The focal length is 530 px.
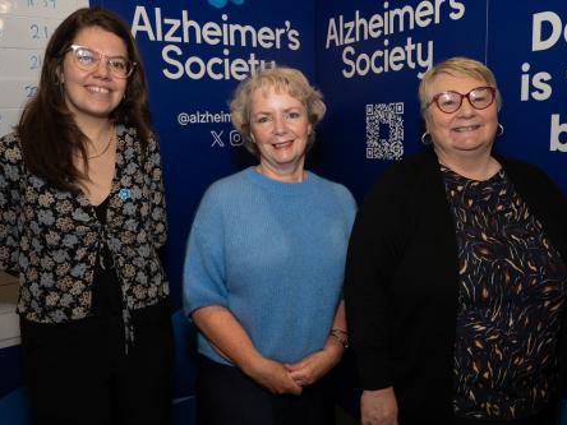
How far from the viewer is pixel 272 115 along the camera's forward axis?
5.27 ft

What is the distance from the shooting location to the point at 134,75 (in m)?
1.70

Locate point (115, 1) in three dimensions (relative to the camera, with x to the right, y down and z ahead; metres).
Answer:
(-0.72, -0.91, 2.30)

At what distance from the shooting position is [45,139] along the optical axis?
148 centimetres

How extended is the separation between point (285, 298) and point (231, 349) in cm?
21

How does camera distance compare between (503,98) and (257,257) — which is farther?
(503,98)

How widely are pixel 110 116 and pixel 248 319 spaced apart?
2.50 ft

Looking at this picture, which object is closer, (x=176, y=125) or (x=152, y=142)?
(x=152, y=142)

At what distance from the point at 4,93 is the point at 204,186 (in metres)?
0.95

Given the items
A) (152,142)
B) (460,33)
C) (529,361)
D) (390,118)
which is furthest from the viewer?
(390,118)

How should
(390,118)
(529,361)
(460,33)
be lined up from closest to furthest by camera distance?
(529,361), (460,33), (390,118)

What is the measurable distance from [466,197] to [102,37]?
3.73 feet

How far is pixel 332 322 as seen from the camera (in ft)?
5.44

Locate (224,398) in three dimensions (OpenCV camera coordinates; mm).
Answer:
(-175, 551, 1572)

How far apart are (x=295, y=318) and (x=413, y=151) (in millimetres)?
1092

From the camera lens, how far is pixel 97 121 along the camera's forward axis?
1.60m

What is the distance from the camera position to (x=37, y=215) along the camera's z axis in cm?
145

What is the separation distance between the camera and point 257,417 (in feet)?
5.10

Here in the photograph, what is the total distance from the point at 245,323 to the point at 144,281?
1.05 ft

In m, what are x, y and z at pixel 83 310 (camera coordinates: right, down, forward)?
(-0.55, 0.27, 1.48)

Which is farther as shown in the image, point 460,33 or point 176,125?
point 176,125

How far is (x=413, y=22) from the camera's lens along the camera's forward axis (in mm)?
2246

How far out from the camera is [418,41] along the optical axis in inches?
87.9
